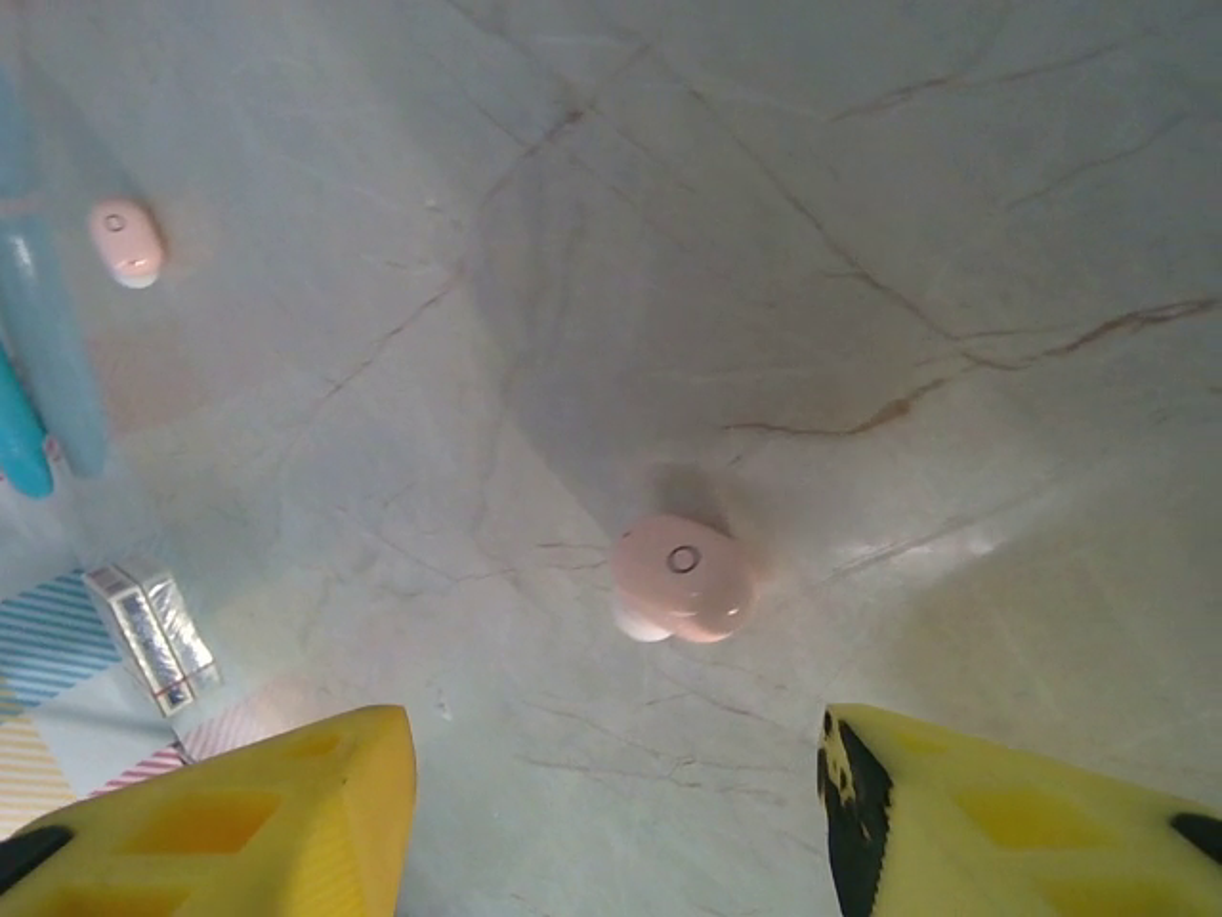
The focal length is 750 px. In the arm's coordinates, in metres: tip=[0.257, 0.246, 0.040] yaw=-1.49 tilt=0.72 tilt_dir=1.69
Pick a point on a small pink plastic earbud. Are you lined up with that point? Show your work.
Small pink plastic earbud: at (684, 581)
Spot straight below the gripper: (743, 625)
Error right in the image ≈ -0.003 m
Error up in the image ≈ 0.014 m
Image right, in the arm's axes = (cos(yaw), sin(yaw)) = (cos(-1.49), sin(-1.49)) = (0.081, -0.997)
Image up, in the arm's axes = (-sin(yaw), cos(yaw)) = (0.997, 0.081)
Move = error right × image right + error up × image up = -0.003 × (0.081, -0.997) + 0.014 × (0.997, 0.081) = (0.014, 0.004) m
Goal = tip + move = (0.257, 0.246) + (0.014, 0.004) = (0.271, 0.250) m
Distance to move = √(0.014² + 0.004²) = 0.015 m
Lined up (within 0.02 m)? 0.015 < 0.02, so yes
